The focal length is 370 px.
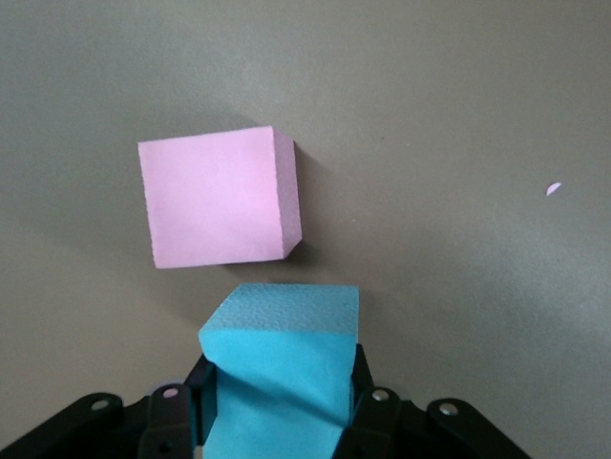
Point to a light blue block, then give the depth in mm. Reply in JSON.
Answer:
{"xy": [282, 368], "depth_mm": 132}

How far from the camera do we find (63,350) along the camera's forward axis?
255 mm

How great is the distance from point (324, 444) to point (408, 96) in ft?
0.585

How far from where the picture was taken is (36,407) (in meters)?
0.264

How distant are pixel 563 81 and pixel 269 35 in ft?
0.538

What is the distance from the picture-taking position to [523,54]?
199mm

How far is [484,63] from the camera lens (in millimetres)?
201

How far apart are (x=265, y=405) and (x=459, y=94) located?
0.186 meters

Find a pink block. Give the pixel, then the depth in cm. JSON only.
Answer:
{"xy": [218, 208], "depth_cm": 16.8}

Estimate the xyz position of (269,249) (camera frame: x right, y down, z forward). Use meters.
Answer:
(-0.018, 0.007, 0.169)

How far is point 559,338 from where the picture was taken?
8.61 inches

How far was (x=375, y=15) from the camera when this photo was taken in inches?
8.02

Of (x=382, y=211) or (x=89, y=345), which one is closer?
(x=382, y=211)

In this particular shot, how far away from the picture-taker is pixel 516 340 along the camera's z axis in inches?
8.73

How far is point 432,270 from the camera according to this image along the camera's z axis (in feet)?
0.724

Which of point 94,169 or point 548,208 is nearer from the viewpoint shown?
point 548,208

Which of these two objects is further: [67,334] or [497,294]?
[67,334]

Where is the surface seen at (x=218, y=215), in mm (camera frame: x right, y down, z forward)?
(-41, -8, 169)
